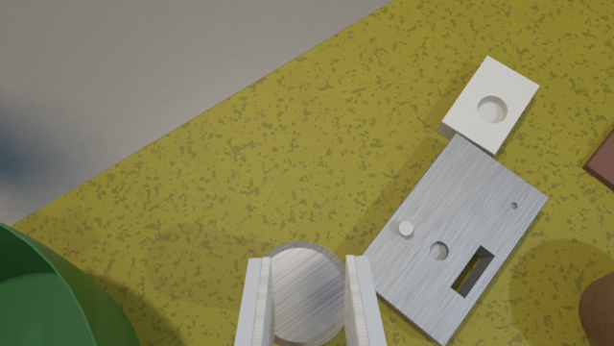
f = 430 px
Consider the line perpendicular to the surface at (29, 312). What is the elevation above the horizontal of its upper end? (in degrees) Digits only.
90
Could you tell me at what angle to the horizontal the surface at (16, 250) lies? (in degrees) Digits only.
73
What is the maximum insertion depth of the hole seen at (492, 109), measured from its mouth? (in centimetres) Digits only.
1.0
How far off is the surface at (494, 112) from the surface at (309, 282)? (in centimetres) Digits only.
23.8
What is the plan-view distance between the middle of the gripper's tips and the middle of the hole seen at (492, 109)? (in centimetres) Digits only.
19.9
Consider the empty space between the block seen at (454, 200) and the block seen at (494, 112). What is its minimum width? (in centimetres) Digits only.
0.5
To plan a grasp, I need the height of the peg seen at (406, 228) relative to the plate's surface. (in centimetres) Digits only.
0.9
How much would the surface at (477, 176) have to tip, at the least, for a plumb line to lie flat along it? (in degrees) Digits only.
90
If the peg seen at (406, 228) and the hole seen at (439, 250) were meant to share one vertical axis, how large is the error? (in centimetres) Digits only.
2.9
